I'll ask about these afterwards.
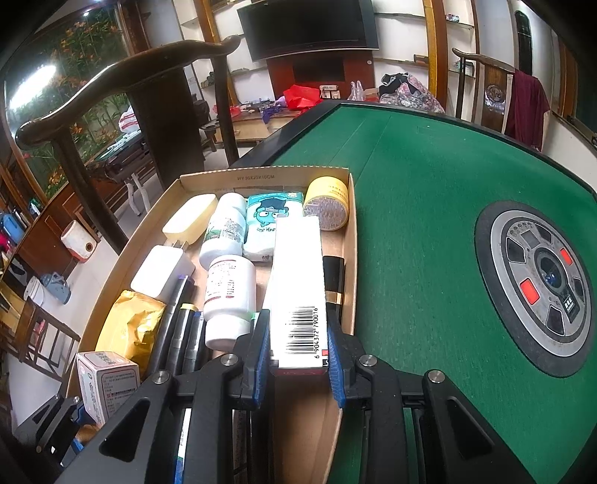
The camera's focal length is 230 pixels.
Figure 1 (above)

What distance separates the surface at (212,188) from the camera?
roughly 0.244 m
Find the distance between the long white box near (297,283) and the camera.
roughly 0.113 m
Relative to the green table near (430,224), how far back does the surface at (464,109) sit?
roughly 1.052 m
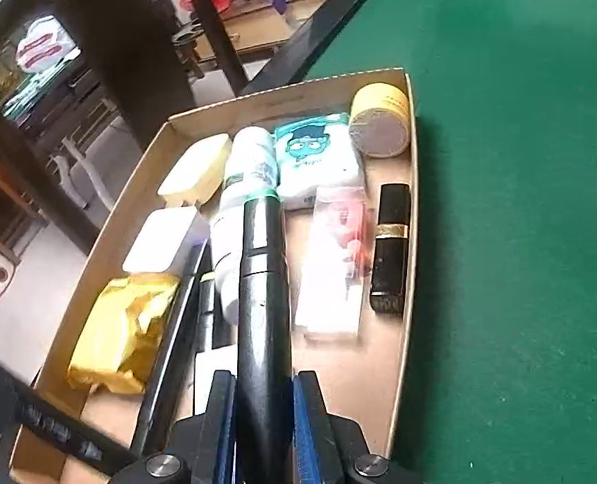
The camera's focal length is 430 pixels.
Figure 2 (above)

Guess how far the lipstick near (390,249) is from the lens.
roughly 0.205 m
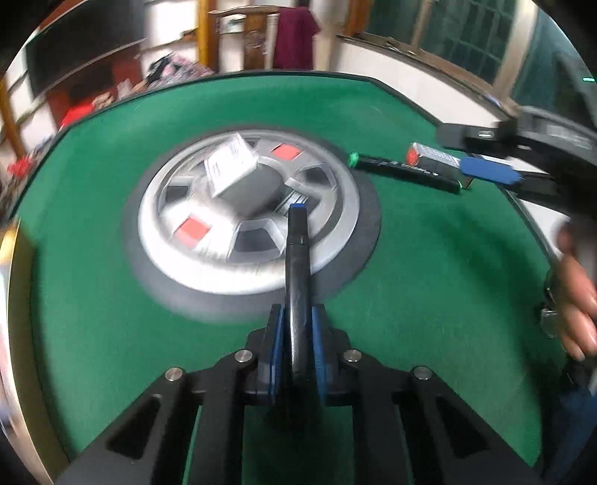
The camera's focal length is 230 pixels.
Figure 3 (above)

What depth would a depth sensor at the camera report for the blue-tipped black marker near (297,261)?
roughly 0.138 m
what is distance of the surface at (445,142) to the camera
roughly 0.112 m
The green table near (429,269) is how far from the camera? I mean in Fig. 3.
roughly 0.160 m
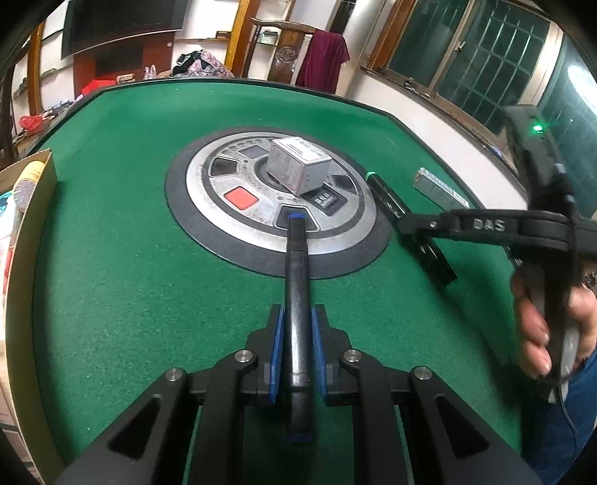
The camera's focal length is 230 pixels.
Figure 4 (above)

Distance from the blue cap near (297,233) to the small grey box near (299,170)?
roughly 0.060 m
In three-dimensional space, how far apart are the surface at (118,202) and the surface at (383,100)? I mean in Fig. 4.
roughly 1.872 m
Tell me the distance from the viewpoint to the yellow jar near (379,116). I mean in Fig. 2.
roughly 0.249 m
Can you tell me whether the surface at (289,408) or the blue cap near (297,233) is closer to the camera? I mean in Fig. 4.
the surface at (289,408)
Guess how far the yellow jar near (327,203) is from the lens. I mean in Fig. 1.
roughly 0.182 m
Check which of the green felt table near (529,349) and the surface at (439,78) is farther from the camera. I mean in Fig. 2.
the surface at (439,78)
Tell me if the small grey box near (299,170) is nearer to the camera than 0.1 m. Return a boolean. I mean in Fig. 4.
false
